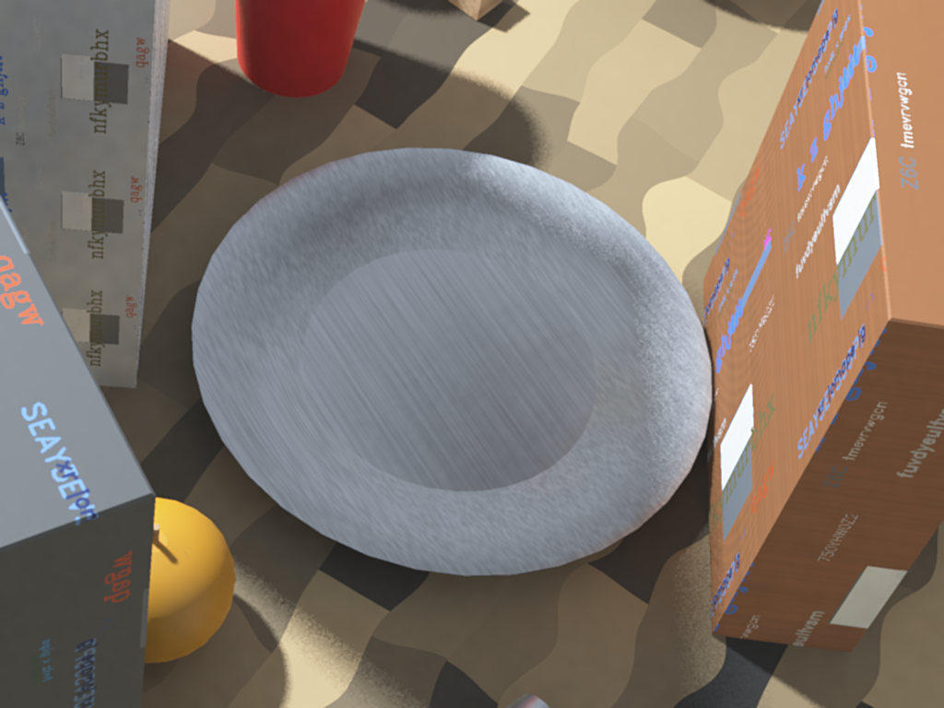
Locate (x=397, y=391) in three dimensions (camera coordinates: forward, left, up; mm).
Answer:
(809, 31, -16)

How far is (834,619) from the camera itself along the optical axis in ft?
2.475

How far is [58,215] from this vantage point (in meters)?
0.703

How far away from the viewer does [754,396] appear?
755 mm

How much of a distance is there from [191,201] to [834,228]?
1.008 ft

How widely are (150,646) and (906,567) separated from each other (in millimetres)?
278

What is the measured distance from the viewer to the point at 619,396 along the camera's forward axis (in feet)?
2.697

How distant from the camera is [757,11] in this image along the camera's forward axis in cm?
99.0

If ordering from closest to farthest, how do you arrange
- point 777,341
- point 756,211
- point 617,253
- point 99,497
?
point 99,497
point 777,341
point 756,211
point 617,253

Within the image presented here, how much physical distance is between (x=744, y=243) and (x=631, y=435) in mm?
92

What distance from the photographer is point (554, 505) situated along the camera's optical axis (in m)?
0.781

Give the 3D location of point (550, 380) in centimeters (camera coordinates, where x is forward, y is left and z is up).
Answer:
(82.5, -3.3, -1.1)

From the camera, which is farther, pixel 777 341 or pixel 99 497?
pixel 777 341

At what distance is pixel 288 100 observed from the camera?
900 mm

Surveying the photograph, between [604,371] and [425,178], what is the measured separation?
4.75 inches

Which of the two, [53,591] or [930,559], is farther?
[930,559]

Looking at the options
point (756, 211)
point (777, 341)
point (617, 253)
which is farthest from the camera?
point (617, 253)

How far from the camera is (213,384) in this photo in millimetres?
779

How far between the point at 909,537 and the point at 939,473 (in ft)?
0.140

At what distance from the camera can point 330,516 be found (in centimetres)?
75.4

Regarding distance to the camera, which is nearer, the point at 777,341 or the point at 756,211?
the point at 777,341

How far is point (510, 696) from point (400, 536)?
0.074m

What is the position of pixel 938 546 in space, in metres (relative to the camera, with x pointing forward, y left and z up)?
(0.814, -0.195, -0.080)
